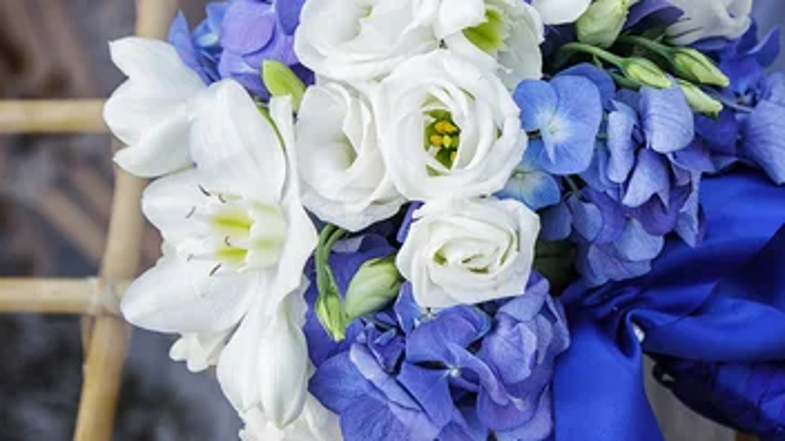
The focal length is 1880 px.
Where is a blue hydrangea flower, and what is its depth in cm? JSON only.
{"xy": [444, 381], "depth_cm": 59.4}
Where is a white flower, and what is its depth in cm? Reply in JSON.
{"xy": [233, 246], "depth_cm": 58.6}
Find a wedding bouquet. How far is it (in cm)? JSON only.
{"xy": [525, 219], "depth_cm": 57.3}
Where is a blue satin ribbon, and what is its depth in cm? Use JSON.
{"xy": [732, 379], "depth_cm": 66.3}
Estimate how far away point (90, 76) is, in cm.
77.8
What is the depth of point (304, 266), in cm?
58.8
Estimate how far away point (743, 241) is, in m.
0.644
